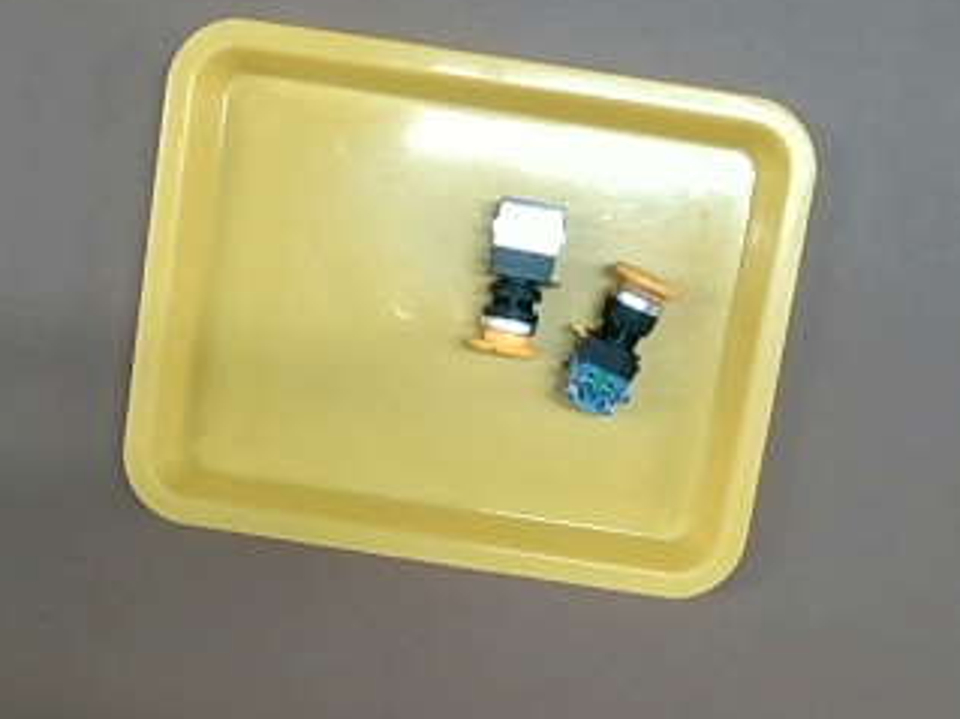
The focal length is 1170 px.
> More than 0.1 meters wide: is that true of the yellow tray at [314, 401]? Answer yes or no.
Yes.
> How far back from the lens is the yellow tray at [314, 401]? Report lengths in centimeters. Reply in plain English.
From where the picture was taken, the yellow tray at [314, 401] is about 63.8 centimeters away.
